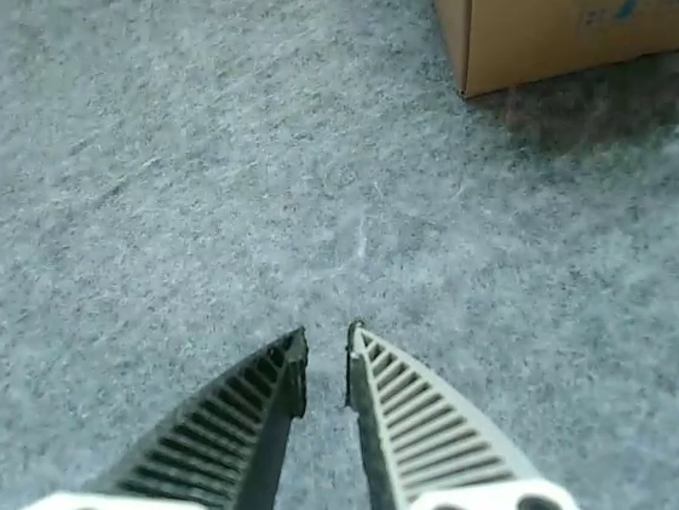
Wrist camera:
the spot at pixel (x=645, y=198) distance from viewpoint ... 16.5 centimeters
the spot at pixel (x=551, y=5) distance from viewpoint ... 15.2 centimeters
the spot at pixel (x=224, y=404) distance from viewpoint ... 10.2 centimeters
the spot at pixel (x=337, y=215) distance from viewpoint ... 18.1 centimeters
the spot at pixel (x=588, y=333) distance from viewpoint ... 15.4 centimeters
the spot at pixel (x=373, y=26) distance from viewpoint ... 20.6 centimeters
